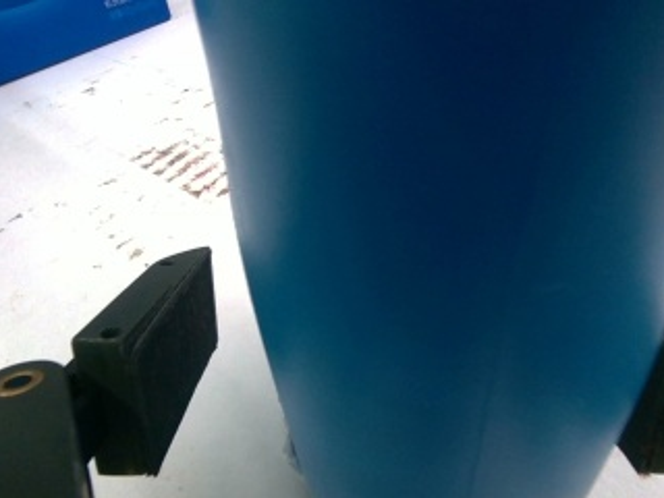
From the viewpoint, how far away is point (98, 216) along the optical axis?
0.21 metres

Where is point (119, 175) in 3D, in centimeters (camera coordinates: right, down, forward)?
(-11.0, -3.8, 23.4)

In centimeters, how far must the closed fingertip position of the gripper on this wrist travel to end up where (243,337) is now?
6.2

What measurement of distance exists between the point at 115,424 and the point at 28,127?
11.51 inches

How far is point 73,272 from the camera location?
183 mm

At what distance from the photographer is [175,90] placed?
30.5 cm

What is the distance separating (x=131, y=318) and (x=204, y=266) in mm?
23

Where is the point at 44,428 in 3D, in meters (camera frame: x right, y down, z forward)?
(-0.033, 0.021, 0.052)

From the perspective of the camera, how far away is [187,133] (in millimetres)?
259

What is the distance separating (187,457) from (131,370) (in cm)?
7.6

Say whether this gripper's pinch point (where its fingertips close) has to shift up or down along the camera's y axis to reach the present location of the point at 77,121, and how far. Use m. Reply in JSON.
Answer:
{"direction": "up", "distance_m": 0.087}

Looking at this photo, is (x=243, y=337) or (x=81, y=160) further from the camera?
(x=81, y=160)

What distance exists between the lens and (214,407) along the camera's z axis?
0.445 feet

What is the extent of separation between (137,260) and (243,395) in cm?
8.1

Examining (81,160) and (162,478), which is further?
(81,160)

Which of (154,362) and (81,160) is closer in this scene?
(154,362)

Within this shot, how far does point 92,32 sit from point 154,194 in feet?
0.81

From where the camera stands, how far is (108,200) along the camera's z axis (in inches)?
8.59

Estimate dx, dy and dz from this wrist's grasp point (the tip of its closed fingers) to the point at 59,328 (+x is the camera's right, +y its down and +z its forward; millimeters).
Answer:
(-108, 22, 50)

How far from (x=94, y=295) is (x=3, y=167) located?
0.14 m

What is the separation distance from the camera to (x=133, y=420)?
6.5cm

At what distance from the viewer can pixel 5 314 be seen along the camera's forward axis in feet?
0.56

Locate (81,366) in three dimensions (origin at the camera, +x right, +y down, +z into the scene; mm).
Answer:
(-35, 17, 64)

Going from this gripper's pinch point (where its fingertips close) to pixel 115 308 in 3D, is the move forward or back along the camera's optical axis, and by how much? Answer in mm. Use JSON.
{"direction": "back", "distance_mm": 41}

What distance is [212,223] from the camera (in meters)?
0.20

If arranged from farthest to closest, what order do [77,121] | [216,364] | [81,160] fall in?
[77,121] → [81,160] → [216,364]

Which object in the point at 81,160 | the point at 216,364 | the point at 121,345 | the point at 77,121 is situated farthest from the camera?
the point at 77,121
